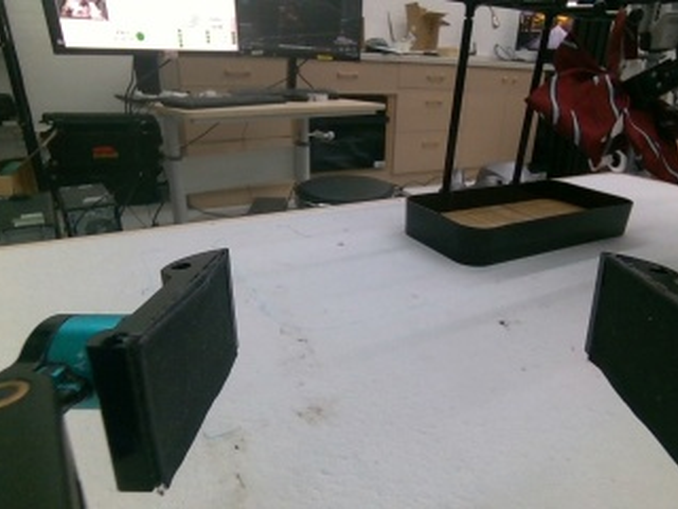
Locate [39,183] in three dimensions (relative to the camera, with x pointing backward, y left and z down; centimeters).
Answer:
(-243.7, 153.1, -36.4)

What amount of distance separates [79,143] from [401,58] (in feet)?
5.91

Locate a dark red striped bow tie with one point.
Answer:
(596,104)

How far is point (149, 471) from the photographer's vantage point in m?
0.07

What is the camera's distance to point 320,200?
1329 mm

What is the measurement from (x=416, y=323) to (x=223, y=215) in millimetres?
2334

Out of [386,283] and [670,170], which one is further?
[670,170]

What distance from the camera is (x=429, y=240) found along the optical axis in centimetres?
36.8

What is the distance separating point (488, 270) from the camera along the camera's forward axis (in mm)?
330

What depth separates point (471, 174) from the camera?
3.13m

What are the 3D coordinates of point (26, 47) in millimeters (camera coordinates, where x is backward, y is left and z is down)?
(-2477, 1620, -1075)

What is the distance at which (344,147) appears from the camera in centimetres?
284.5

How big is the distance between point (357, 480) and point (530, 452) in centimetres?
6.8

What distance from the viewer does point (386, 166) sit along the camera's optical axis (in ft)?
9.67

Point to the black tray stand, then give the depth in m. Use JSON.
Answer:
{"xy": [518, 227], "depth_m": 0.335}

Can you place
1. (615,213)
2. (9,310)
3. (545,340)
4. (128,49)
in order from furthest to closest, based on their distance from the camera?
(128,49)
(615,213)
(9,310)
(545,340)

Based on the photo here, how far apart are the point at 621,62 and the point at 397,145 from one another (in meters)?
2.60

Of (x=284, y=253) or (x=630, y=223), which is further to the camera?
(x=630, y=223)

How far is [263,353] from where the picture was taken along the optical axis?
0.767 feet
